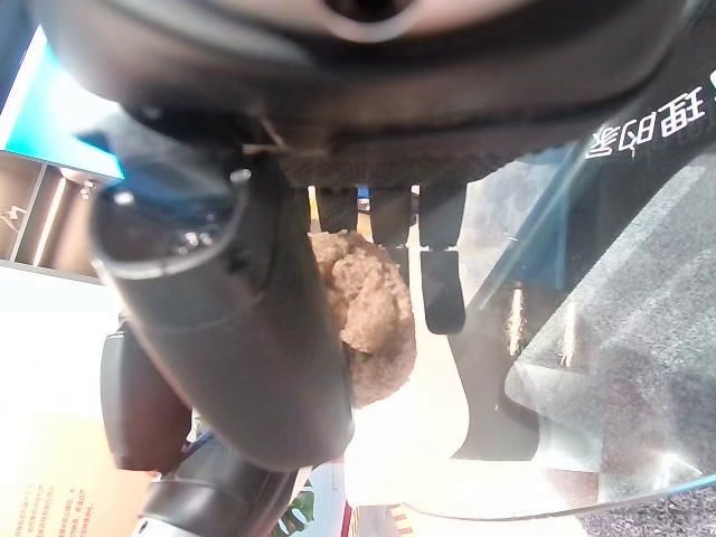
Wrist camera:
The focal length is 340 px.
As far as I can tell, the spot at pixel (x=142, y=40) is 40 millimeters from the camera.
The spot at pixel (x=465, y=425) and the spot at pixel (x=373, y=336) are 341 millimeters apart.
A string stretched from the spot at pixel (x=710, y=237) to the spot at pixel (x=669, y=141) would measure 78 millimeters.
The scene depth at the spot at pixel (x=487, y=434) is 352 millimeters.
The direct distance between the spot at pixel (x=142, y=40) and the spot at pixel (x=326, y=321) works out to 57 millimeters.
Relative to the camera, the spot at pixel (x=669, y=141) sits at a depth of 230 millimeters.
